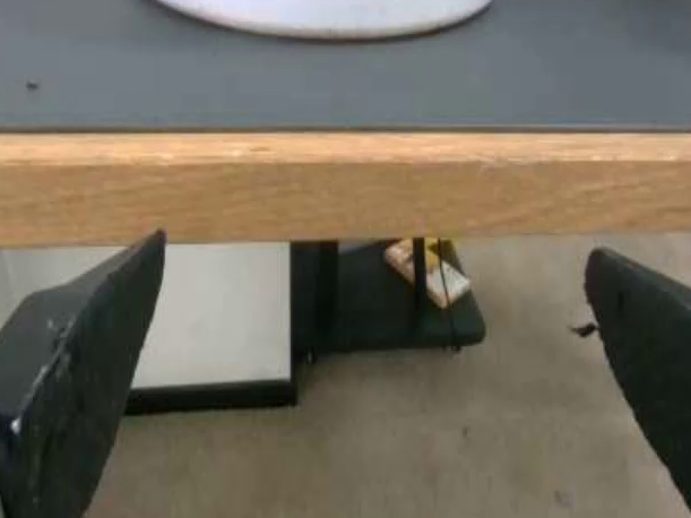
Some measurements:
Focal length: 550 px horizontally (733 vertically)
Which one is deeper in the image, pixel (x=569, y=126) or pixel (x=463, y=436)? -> Pixel (x=463, y=436).
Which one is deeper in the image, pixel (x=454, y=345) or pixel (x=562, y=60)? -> Pixel (x=454, y=345).
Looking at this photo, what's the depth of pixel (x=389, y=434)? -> 1077 mm.
